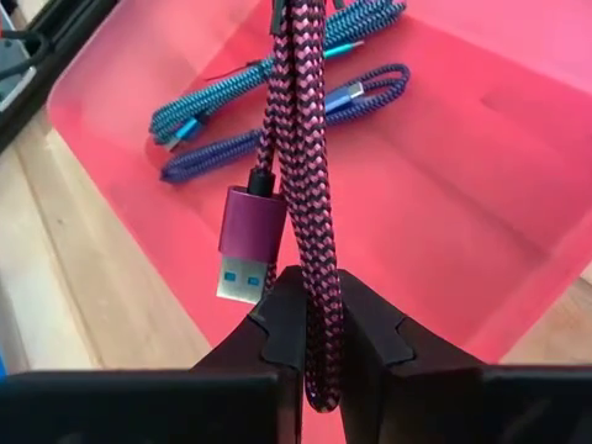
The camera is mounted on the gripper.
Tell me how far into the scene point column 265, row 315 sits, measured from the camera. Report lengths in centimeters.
7.6 cm
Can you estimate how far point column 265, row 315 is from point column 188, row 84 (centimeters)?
23.7 cm
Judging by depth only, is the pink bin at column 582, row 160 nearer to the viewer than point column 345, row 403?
no
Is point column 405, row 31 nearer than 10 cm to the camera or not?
no
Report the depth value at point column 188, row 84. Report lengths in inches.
10.8 in
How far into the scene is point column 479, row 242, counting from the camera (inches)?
6.9 in
